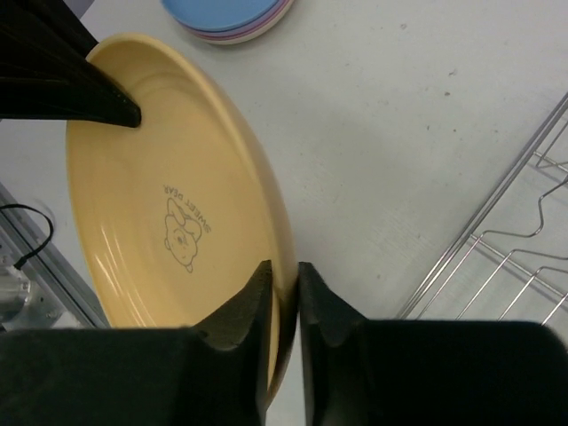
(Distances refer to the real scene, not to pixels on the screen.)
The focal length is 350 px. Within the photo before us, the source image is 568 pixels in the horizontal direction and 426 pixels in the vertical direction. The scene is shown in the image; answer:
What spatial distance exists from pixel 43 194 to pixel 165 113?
0.467m

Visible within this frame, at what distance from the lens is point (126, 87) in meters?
0.189

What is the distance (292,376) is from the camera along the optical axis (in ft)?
1.306

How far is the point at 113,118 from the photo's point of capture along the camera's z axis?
197 mm

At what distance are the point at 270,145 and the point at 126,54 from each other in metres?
0.289

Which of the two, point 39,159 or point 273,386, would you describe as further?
point 39,159

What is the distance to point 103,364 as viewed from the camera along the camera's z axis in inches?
1.28

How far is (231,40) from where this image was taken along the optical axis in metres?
0.465

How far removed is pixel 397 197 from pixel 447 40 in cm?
20.5

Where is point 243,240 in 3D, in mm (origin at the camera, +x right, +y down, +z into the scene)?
(-21, 12, 167)

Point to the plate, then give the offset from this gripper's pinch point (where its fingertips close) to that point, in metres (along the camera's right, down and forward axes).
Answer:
(169, 205), offset (-0.067, -0.029, 0.054)

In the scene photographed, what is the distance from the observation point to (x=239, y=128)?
0.124 m

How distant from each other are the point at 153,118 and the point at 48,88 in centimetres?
5.4

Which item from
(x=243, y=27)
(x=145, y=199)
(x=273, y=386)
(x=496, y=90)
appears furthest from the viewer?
(x=243, y=27)

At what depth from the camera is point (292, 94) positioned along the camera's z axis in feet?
1.505

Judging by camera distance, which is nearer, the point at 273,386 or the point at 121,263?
the point at 273,386

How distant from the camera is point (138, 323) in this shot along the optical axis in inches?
8.96

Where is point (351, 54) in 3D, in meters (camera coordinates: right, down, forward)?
(0.081, -0.207, 0.448)
